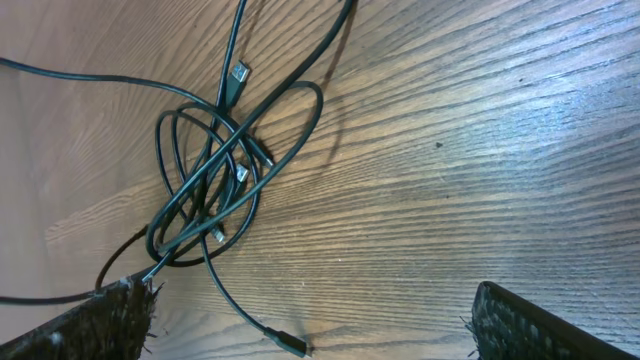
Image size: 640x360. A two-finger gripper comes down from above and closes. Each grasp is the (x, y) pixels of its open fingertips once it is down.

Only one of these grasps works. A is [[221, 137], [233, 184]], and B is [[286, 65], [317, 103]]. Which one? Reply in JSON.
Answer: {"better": "A", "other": "slips"}

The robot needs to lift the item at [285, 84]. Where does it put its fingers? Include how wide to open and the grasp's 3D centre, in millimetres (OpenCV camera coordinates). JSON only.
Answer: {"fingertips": [[197, 162], [220, 210]], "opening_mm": 48, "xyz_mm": [-87, 6, 259]}

